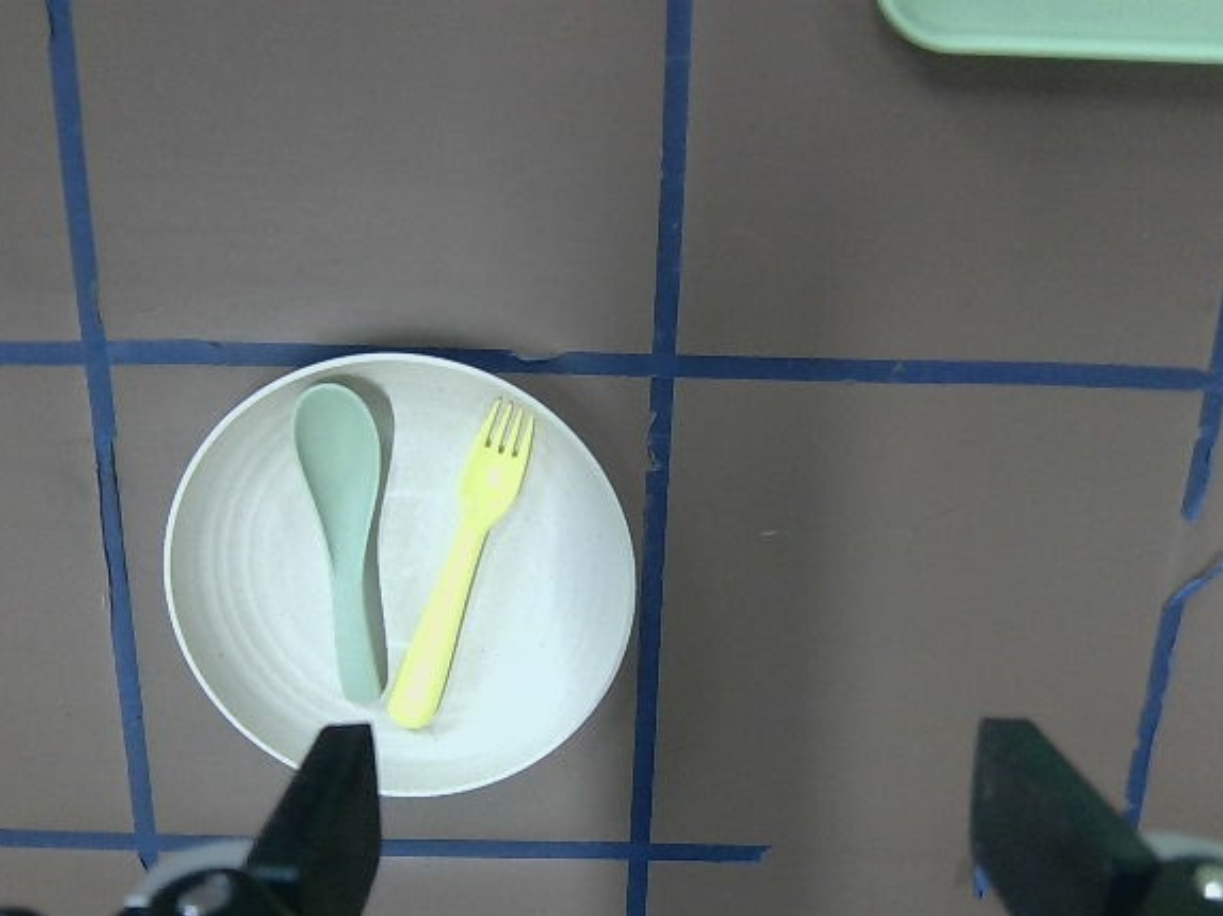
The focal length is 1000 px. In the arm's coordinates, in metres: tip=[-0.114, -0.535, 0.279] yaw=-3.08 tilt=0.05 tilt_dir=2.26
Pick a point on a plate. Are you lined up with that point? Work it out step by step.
Plate: pixel (540, 638)
Spot straight below the gripper: (622, 438)
Gap right in the image ≈ -0.040 m
Gap up in the image ≈ -0.093 m
Image right, in the arm's axes = (cos(yaw), sin(yaw)) = (cos(-3.08), sin(-3.08)) = (-0.998, -0.062)
Image up, in the arm's axes = (-sin(yaw), cos(yaw)) = (0.062, -0.998)
Move = gap right × image right + gap up × image up = -0.040 × (-0.998, -0.062) + (-0.093) × (0.062, -0.998) = (0.034, 0.095) m
Target = tip + move = (-0.114, -0.535) + (0.034, 0.095) = (-0.080, -0.440) m
Length of the move = √(0.034² + 0.095²) = 0.101 m
Lined up (within 0.02 m)? 0.101 ≥ 0.02, so no
